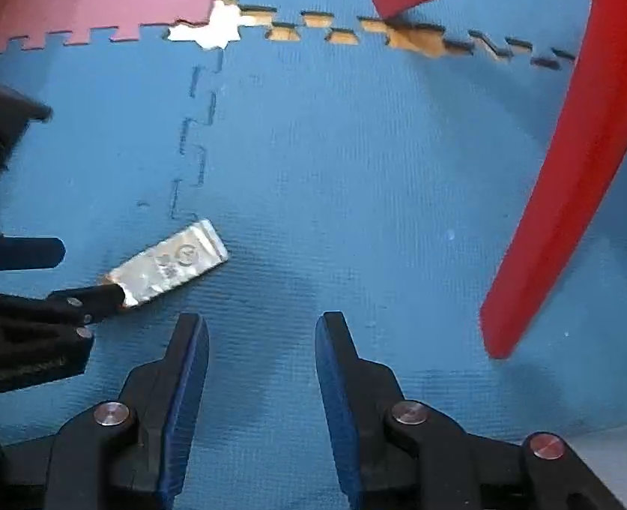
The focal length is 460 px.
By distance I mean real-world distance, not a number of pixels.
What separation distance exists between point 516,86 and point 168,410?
43.9 cm

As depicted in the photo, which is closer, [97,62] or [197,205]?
[197,205]

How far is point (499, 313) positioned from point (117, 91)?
0.377 metres

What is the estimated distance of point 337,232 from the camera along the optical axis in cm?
35.5

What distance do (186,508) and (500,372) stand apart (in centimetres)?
25.3

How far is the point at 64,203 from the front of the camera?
0.352m

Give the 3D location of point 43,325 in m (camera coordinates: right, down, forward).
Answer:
(-0.107, 0.031, 0.161)

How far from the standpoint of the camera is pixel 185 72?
39.2cm

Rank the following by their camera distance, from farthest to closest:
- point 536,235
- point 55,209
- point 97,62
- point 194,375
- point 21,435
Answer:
point 97,62 → point 55,209 → point 21,435 → point 536,235 → point 194,375

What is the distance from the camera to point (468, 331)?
33.8cm

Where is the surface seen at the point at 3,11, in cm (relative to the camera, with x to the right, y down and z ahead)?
(-38.1, -29.6, 41.8)

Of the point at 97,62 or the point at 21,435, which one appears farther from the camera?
the point at 97,62

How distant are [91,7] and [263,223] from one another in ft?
1.076

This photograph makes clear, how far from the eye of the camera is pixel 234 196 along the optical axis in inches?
14.17

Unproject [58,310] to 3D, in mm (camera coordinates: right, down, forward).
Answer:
(-112, 27, 182)

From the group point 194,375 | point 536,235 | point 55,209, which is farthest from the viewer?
point 55,209

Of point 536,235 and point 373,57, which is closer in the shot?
point 536,235

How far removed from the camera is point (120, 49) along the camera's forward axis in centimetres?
39.9

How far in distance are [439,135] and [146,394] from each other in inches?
13.93

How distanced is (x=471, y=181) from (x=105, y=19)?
0.406m

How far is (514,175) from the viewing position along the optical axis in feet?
1.233

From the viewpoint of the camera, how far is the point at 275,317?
13.20 inches

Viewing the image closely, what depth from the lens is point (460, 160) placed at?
1.239ft
